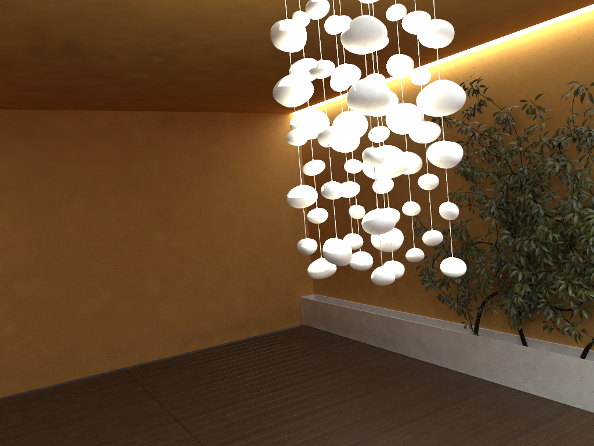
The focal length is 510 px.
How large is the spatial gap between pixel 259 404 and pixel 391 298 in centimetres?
219

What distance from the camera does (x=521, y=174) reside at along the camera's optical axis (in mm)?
4094

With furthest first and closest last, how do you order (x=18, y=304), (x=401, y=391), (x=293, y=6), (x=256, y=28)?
(x=18, y=304)
(x=401, y=391)
(x=256, y=28)
(x=293, y=6)

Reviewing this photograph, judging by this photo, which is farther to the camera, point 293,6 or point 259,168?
point 259,168

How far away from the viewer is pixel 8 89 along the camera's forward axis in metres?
4.61

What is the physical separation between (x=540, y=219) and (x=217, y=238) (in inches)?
157

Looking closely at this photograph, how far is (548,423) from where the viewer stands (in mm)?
3754

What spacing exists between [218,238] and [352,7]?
396cm

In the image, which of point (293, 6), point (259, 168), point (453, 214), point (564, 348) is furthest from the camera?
point (259, 168)

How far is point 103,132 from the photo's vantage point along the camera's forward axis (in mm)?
5934

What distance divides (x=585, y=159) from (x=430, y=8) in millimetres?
1546

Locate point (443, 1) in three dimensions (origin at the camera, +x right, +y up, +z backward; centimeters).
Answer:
(96, 145, -337)

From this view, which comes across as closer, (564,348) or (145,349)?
(564,348)

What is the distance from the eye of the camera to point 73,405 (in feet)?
16.2

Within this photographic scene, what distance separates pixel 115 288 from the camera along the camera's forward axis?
19.7ft

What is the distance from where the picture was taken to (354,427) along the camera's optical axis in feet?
13.0

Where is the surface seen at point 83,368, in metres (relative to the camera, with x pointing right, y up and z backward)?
(-2.41, -1.64, -5.81)

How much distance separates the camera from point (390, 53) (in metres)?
4.53

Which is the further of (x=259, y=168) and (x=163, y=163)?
(x=259, y=168)

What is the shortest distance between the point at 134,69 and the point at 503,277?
3.63 metres

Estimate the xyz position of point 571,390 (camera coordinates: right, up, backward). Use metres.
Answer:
(2.13, -1.30, -3.99)

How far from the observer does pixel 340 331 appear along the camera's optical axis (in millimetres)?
6547

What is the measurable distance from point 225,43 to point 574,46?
8.76ft
